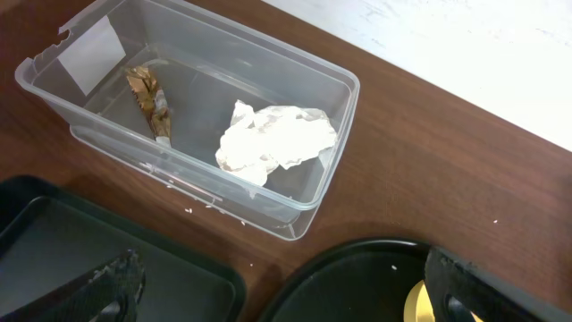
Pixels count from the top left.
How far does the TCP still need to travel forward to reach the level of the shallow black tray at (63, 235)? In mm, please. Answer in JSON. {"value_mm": 171}
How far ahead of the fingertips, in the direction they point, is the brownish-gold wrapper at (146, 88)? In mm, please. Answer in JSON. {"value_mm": 318}
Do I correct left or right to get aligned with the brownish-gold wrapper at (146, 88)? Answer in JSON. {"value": "left"}
